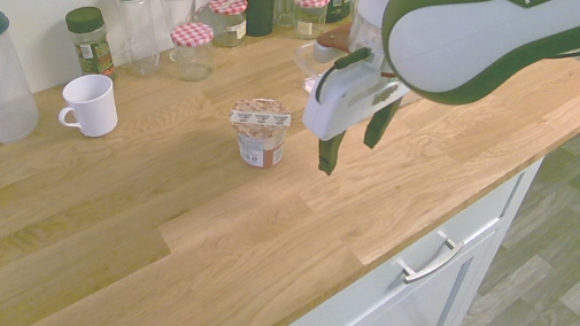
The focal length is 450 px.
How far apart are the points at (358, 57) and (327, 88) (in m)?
0.045
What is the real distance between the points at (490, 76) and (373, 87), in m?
0.197
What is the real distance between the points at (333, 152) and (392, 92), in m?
0.099
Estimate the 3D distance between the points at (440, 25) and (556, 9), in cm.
6.5
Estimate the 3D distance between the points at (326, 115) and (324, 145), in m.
0.100
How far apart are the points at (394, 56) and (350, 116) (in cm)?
16.3
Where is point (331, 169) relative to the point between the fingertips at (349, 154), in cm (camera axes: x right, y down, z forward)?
-3.3, 1.5, -3.6
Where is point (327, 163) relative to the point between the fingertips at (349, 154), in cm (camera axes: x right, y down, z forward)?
-3.7, 0.7, -3.6
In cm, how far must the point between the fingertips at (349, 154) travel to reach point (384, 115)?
7.0
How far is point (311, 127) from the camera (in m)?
0.495
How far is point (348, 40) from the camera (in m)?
0.498
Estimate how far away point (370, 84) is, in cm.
48.7
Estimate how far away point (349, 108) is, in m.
0.490
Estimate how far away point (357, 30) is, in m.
0.472
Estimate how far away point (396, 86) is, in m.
0.534
